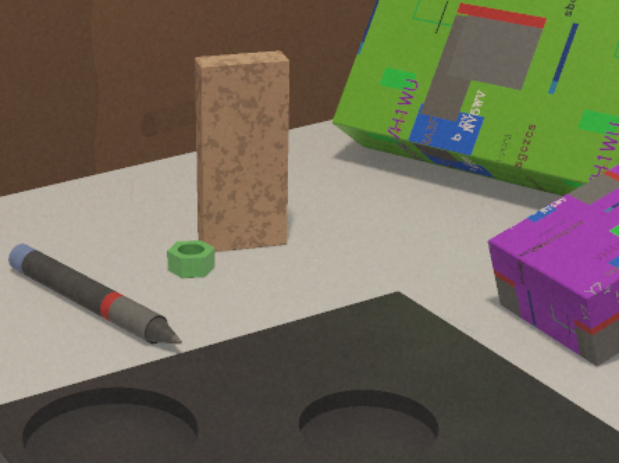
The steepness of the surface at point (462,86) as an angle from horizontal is 54°.
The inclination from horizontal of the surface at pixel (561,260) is 17°.
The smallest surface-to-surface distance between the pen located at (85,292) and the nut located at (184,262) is 1.4 inches.
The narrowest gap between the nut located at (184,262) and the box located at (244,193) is 0.2 inches.
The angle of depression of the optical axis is 24°.
